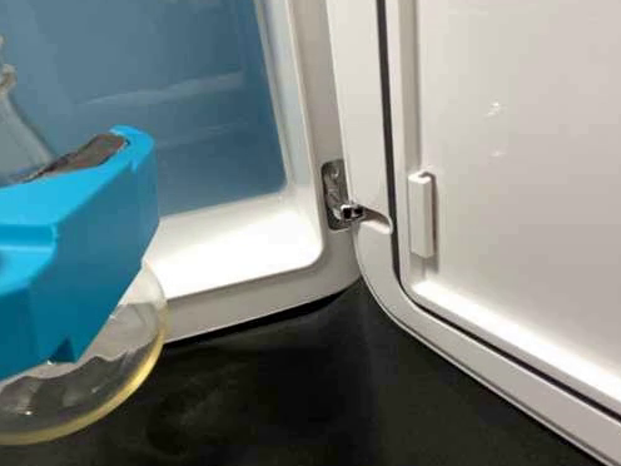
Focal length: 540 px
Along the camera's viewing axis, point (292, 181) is 32.2 centimetres out.
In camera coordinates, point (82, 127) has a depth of 39.4 centimetres.
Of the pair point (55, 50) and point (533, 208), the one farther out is point (55, 50).
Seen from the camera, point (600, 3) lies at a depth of 13.4 centimetres.
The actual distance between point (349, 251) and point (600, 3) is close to 15.6 centimetres.
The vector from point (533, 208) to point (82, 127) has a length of 33.3 centimetres.
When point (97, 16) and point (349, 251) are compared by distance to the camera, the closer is point (349, 251).
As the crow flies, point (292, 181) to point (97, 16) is 19.0 centimetres.
